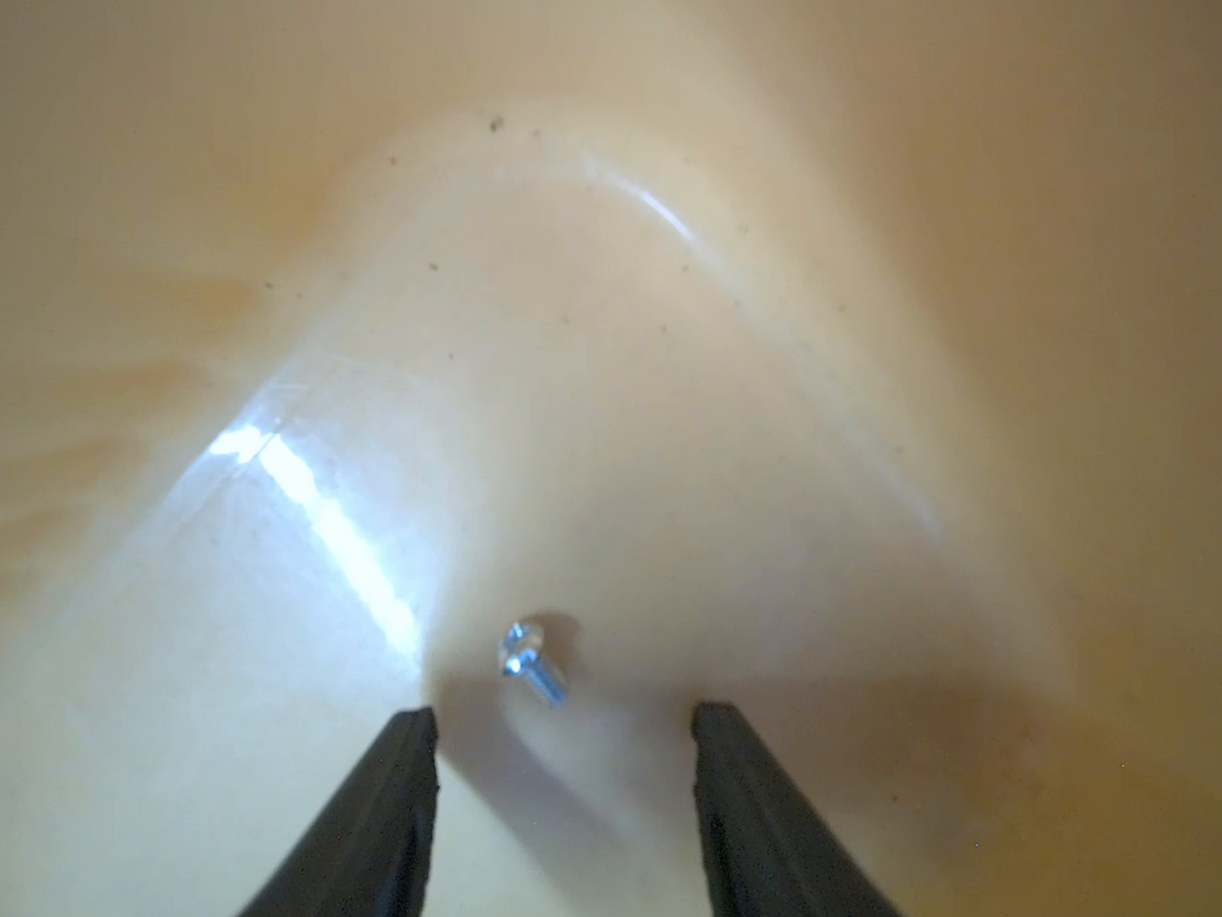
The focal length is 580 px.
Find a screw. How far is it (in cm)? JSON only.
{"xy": [521, 659], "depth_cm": 10.1}
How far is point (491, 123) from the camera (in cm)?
8.8
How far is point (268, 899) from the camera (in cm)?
5.9
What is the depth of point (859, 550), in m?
0.098
